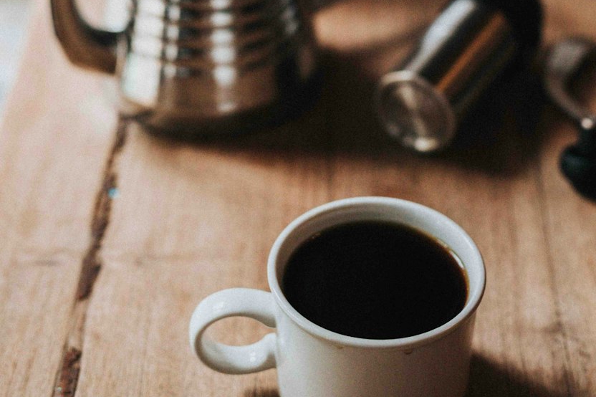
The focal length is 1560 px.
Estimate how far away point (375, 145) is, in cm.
77.1
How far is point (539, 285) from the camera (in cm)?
69.7
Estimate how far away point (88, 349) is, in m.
0.67
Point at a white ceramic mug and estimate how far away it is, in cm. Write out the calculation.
Pixel: (348, 364)
Opposite edges: (191, 319), (468, 360)
Apparent size = sqrt((468 - 191)**2 + (360 - 319)**2) = 280 px
Actual size ~ 11.1 cm
Distance = focal length * actual size / apparent size = 1560 * 11.1 / 280 = 61.8 cm
